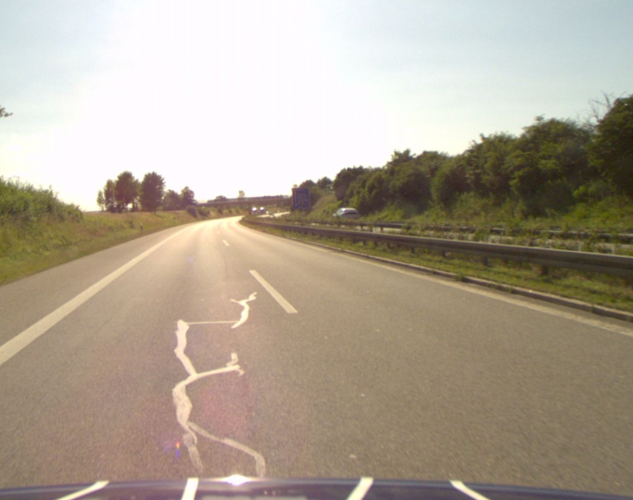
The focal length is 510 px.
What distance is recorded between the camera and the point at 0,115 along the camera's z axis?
22139 millimetres

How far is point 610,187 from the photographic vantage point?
36292 millimetres

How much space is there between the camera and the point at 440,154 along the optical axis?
2617 inches

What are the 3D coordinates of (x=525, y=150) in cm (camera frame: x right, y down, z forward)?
(1504, -772, 4398)

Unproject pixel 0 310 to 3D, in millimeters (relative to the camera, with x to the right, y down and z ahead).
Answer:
(-5781, 1133, 8381)

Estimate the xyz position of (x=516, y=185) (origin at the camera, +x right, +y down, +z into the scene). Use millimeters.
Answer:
(13664, -4849, 41894)

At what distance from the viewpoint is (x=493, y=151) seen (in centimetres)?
4714

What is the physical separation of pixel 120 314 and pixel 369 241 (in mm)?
12210

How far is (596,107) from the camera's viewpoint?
3729 cm

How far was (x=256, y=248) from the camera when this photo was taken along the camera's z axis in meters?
24.2

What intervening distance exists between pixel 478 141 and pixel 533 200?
14706 mm

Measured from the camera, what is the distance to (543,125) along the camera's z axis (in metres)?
45.2

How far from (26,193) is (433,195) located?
42768 millimetres

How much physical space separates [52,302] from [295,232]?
2626 centimetres

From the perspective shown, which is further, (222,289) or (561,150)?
(561,150)

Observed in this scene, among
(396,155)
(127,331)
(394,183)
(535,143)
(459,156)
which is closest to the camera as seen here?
(127,331)

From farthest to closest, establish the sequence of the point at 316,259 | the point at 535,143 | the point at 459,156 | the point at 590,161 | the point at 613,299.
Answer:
the point at 459,156, the point at 535,143, the point at 590,161, the point at 316,259, the point at 613,299

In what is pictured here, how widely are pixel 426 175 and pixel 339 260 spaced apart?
46515 mm

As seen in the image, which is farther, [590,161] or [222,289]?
[590,161]

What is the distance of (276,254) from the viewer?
806 inches

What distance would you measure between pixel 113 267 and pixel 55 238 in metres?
16.6

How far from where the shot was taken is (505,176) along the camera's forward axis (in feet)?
153

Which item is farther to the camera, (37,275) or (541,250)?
(37,275)
